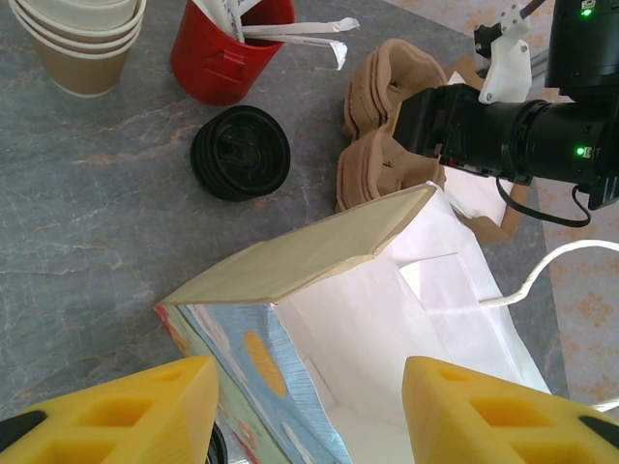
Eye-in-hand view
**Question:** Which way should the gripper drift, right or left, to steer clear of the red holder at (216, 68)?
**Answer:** Right.

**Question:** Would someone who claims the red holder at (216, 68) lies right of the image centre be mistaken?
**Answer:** Yes.

